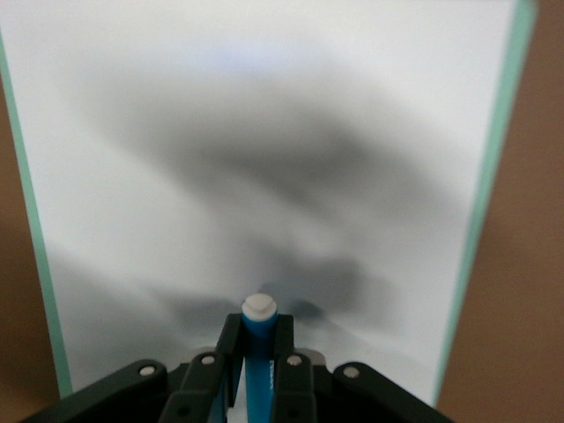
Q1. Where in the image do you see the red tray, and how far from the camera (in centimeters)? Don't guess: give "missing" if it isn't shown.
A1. missing

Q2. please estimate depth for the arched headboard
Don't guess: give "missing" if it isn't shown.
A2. missing

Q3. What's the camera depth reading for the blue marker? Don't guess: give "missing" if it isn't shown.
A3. 15.1 centimeters

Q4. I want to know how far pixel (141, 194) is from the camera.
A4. 16.6 centimeters

